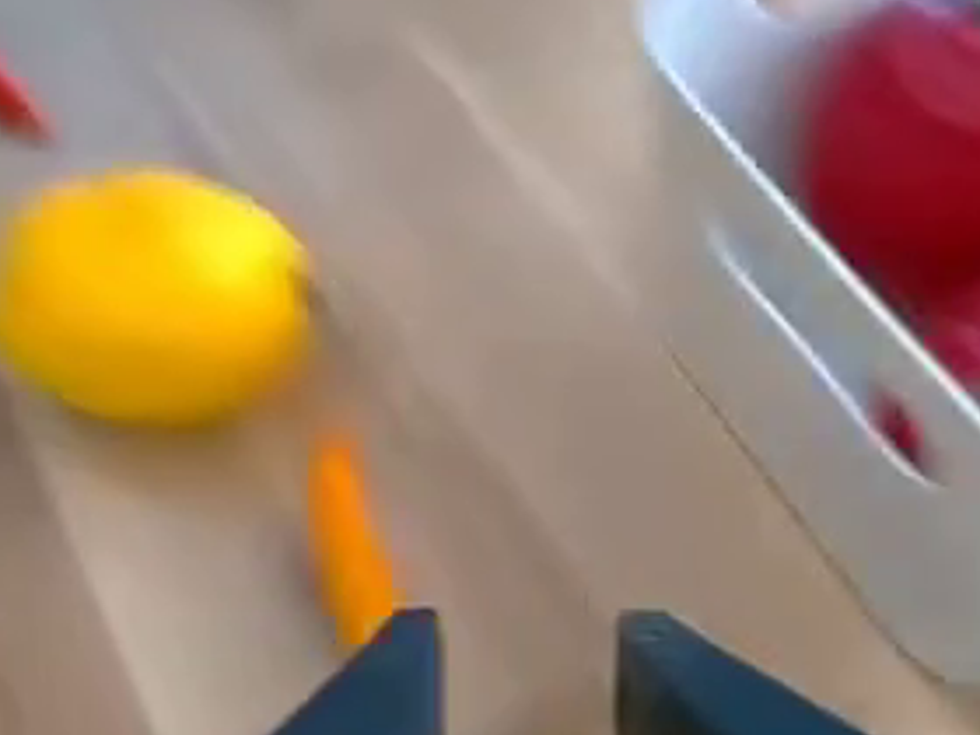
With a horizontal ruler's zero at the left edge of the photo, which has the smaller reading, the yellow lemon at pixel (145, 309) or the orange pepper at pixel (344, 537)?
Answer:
The yellow lemon.
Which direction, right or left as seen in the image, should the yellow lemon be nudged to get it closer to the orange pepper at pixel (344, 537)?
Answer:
Right.
